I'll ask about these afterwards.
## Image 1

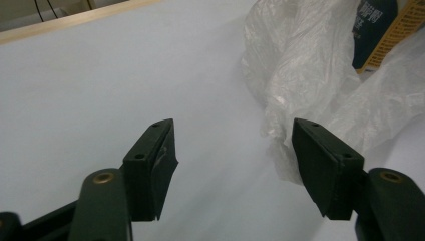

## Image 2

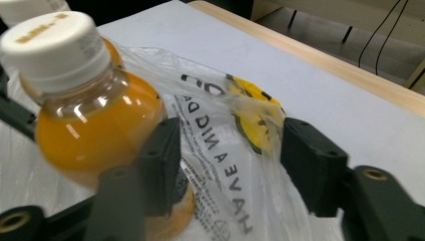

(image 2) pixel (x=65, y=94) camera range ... 7.9 centimetres.
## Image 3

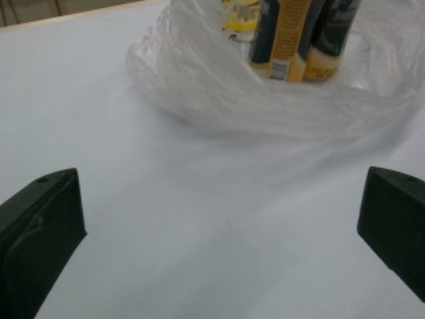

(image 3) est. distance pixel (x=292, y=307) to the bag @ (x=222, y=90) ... 21.0 centimetres.
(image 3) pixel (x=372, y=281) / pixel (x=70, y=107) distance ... 28.2 centimetres.
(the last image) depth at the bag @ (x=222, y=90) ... 30.8 centimetres.
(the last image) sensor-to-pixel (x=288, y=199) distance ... 22.5 centimetres.
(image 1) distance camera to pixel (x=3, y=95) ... 20.8 centimetres.
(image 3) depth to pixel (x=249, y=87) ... 30.1 centimetres.
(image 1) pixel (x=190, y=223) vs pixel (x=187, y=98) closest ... Pixel (x=190, y=223).
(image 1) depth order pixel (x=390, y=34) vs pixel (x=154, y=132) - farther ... Pixel (x=390, y=34).
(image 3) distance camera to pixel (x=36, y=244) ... 6.7 centimetres.
